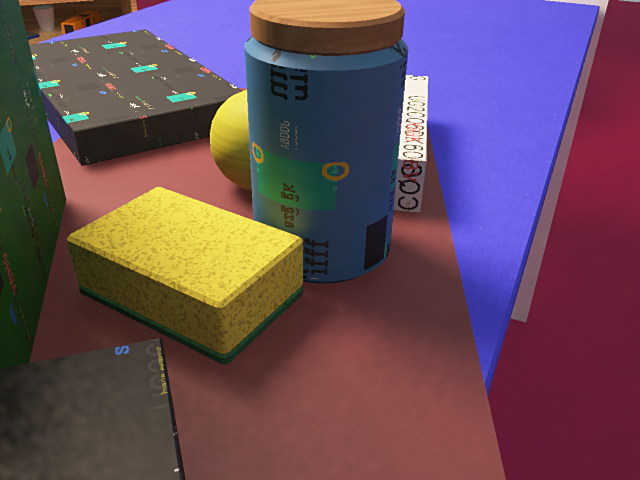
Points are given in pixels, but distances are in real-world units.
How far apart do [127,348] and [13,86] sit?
7.74 inches

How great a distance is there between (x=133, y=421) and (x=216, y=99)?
383 millimetres

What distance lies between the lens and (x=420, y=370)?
294 millimetres

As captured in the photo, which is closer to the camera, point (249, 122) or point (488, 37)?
point (249, 122)

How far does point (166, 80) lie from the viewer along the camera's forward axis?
1.813 feet

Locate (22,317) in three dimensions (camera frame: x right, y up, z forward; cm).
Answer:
(-14.0, -3.7, 29.1)

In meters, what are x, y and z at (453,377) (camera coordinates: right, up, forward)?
(0.063, -0.065, 0.291)

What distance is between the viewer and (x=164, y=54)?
61.9 cm

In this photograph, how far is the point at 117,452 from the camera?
0.536 ft

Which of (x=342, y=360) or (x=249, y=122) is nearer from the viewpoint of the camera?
(x=342, y=360)

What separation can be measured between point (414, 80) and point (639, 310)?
1.079 m

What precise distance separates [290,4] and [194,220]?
12.2cm

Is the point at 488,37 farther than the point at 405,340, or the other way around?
the point at 488,37

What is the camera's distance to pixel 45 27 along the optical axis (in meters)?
2.136

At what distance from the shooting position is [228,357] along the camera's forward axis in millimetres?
293

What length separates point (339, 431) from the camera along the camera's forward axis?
263 millimetres

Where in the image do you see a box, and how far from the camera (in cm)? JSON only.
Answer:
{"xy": [125, 94], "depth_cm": 52.1}

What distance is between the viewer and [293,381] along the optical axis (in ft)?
0.942
